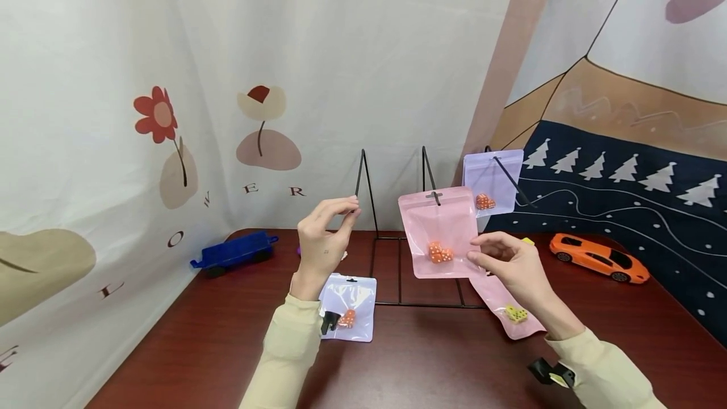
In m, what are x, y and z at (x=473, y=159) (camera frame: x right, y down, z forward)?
(0.177, -0.086, 0.474)

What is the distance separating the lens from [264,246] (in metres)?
0.642

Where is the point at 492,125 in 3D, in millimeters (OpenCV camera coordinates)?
(229, -169, 516)

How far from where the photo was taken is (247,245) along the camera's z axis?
643mm

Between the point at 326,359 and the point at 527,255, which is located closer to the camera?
the point at 527,255

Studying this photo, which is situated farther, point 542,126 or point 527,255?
point 542,126

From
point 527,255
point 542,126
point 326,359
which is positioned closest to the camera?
point 527,255

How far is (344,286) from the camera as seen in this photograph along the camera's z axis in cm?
55.6

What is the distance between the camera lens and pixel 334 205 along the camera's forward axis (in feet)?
1.140

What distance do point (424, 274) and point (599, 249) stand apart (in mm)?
434

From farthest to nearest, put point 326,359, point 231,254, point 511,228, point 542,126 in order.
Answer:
1. point 511,228
2. point 231,254
3. point 542,126
4. point 326,359

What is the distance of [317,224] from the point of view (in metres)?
0.337

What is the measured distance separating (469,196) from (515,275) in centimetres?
12.7

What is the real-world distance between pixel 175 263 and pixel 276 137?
1.156ft

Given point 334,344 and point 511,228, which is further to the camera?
point 511,228

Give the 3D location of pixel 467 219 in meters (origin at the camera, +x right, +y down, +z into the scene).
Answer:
(0.133, 0.024, 0.380)

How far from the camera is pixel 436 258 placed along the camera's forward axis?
0.393m

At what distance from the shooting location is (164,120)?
425 millimetres

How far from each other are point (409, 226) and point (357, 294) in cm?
23.0

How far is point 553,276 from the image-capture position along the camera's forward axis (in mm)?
573

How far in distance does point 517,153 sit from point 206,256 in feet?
2.304

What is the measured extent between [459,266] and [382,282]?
23.4cm

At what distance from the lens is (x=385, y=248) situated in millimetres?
672
